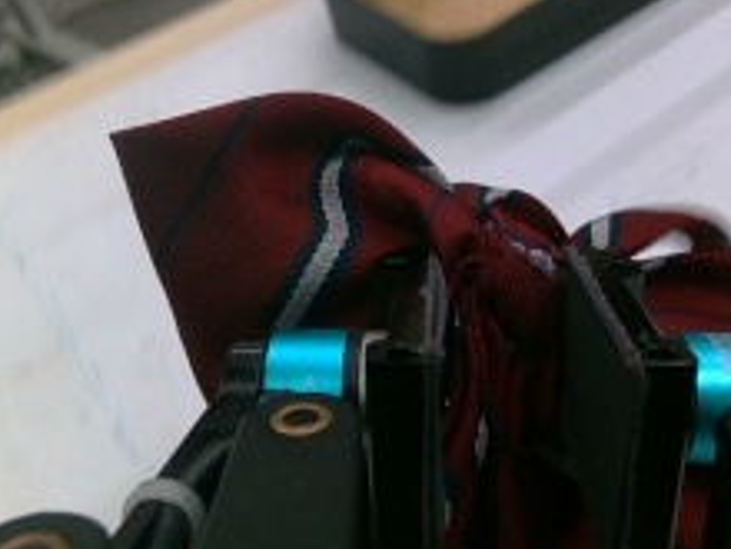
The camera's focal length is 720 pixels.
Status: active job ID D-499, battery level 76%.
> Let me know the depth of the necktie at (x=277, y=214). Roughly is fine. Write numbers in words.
eleven centimetres
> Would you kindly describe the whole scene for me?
A robot gripper with black jaws and bright blue metallic parts is positioned around a bunched dark red necktie with grey and navy stripes. The tie lies on a whitish surface. Part of a dark object with rounded corners and a tan interior is visible at the top.
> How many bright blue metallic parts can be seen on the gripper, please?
Two
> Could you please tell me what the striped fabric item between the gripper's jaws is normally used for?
Wearing around the neck
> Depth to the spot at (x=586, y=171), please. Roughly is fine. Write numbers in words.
twenty-three centimetres
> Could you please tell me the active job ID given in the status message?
D-499
